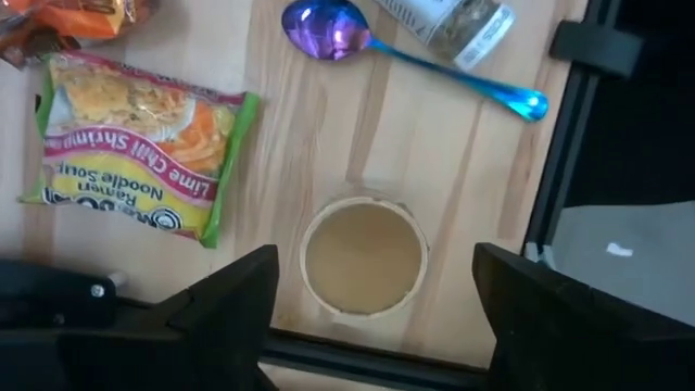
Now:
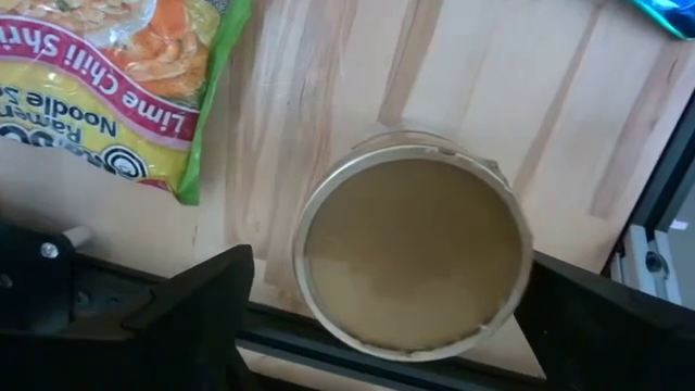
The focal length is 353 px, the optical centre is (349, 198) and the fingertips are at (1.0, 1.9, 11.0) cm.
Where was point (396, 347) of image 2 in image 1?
[361, 311]
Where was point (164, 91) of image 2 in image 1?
[197, 168]
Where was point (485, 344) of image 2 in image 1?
[418, 335]
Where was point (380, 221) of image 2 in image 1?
[347, 240]
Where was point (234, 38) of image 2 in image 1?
[244, 130]
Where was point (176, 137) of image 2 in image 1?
[203, 198]
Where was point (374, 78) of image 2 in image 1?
[341, 151]
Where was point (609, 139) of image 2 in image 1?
[502, 184]
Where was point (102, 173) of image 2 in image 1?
[146, 227]
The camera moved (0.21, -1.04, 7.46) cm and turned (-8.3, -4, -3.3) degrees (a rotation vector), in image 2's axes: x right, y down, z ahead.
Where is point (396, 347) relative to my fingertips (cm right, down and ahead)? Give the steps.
Same point in image 1: (361, 311)
Lens distortion: small
Without the rotation = (361, 311) rotated by (8.3, 4, 3.3) degrees = (380, 258)
Shift in y = 258 - 347 = -89 px
Pixels from centre = 258 - 198 = 60 px
Depth = (focal length * move down - pixels from centre * move ahead) / shift = (353 * (-1.04) - 60 * 7.46) / (-89) = (-367.12 - 447.6) / (-89) = -814.72 / (-89) = 9.2 cm
Right of the camera = (x - centre x) * depth / focal length = (396 - 349) * 9.2 / 353 = 1.2 cm
Down from the camera = (y - centre y) * depth / focal length = (347 - 198) * 9.2 / 353 = 3.9 cm
From the fingertips = (right, down, depth) - fingertips = (1.2, 3.9, 9.2) - (1.0, 1.9, 11.0) = (0.2, 2.0, -1.8) cm
Would the fingertips close on that exact spot? maybe
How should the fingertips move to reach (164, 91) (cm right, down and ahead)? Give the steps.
Same point in image 1: (197, 168)
Lens distortion: small
Without the rotation = (197, 168) rotated by (8.3, 4, 3.3) degrees = (226, 109)
Shift in x = 226 - 164 = 62 px
Pixels from centre = 226 - 349 = -123 px
Depth = (focal length * move right - pixels from centre * move ahead) / shift = (353 * 0.21 - (-123) * 7.46) / 62 = (74.13 - (-917.58)) / 62 = 991.71 / 62 = 16.0 cm
Right of the camera = (x - centre x) * depth / focal length = (164 - 349) * 16.0 / 353 = -8.4 cm
Down from the camera = (y - centre y) * depth / focal length = (91 - 198) * 16.0 / 353 = -4.8 cm
From the fingertips = (right, down, depth) - fingertips = (-8.4, -4.8, 16.0) - (1.0, 1.9, 11.0) = (-9.4, -6.7, 5.0) cm
Would the fingertips close on that exact spot? no
